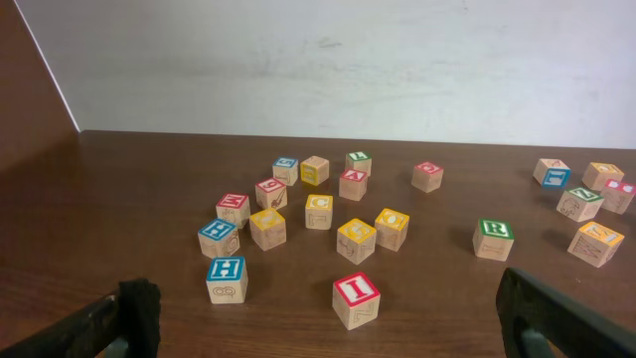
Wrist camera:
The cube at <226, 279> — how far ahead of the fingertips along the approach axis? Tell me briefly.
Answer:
It's 14.5 cm.
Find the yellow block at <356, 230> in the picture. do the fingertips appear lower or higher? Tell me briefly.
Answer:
The fingertips are lower in the picture.
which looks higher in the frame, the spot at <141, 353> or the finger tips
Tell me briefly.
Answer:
In the frame, the finger tips appear higher than the spot at <141, 353>.
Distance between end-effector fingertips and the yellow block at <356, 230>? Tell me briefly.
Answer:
It's 25.1 cm.
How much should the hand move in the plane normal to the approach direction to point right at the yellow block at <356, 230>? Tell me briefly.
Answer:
Go 4.0 cm to the right and 12.7 cm down.
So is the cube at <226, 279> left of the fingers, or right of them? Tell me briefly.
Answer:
That's left.
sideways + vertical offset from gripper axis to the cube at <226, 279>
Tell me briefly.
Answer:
Shift 8.1 cm to the left and 13.2 cm down.
